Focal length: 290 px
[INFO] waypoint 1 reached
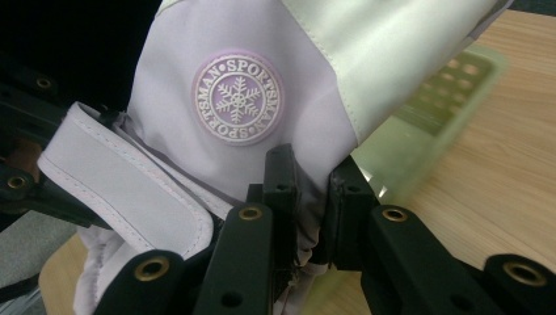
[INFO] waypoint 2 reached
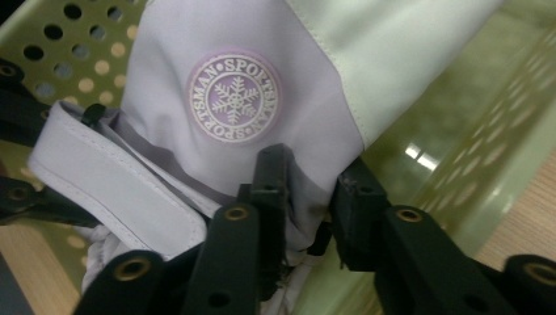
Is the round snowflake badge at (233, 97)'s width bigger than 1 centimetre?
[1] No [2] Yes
[2] Yes

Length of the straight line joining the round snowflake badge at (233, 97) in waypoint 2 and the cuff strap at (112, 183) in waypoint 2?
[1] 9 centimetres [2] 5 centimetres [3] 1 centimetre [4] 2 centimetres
[2] 5 centimetres

